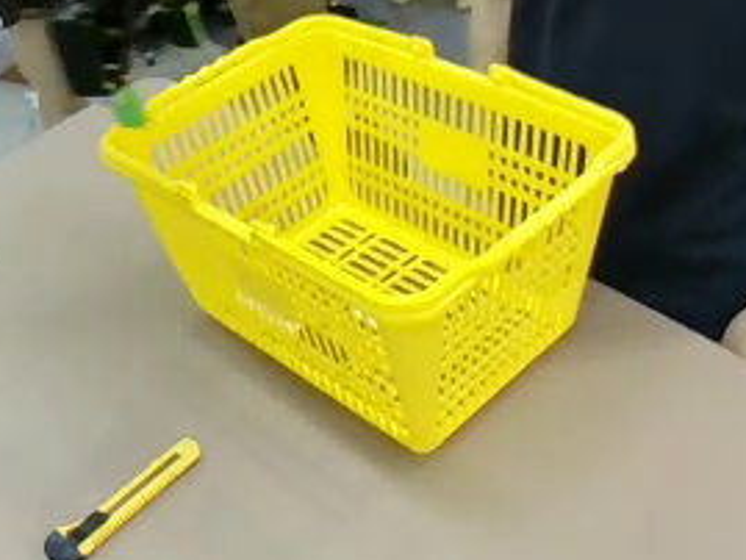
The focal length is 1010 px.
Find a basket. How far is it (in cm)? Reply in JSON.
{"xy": [381, 209], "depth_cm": 93.0}
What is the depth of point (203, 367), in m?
0.86
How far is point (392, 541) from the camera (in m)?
0.70
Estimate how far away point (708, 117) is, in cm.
77.6
